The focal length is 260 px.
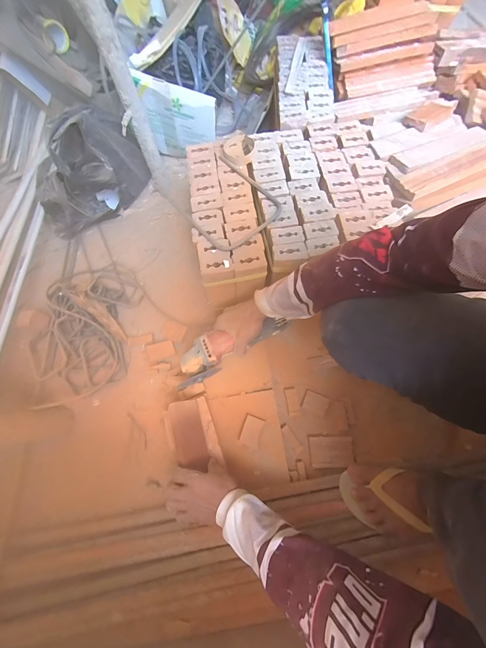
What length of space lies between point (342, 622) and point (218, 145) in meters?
0.79

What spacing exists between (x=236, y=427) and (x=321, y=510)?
0.23 metres

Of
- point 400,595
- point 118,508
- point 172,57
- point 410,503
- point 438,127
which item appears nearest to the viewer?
point 400,595

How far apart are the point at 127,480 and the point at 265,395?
0.36 m

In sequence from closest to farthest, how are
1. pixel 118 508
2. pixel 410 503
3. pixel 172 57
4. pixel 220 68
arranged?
1. pixel 410 503
2. pixel 118 508
3. pixel 172 57
4. pixel 220 68

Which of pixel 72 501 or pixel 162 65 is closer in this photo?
pixel 72 501

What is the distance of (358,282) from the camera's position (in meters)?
0.36

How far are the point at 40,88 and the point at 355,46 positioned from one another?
3.082 ft

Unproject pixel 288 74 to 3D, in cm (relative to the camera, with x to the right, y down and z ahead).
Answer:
(11.7, -64.0, 66.5)

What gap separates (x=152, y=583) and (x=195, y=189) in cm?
77.1

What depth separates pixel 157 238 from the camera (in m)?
0.78

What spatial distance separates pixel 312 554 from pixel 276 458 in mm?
245

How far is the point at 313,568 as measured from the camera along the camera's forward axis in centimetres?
32.0

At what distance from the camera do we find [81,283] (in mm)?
728

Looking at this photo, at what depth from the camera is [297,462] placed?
22.65 inches

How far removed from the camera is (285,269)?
0.51 metres

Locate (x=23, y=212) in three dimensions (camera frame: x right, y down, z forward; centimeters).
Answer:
(-67.9, -34.4, 80.4)

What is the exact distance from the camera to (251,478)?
0.56 metres

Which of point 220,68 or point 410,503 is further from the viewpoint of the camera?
point 220,68

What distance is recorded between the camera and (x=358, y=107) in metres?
0.68

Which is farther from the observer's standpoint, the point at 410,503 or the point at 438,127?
the point at 438,127

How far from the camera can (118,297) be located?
714 mm

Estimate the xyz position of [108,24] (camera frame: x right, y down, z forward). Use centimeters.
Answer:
(-25.5, -56.9, 49.4)
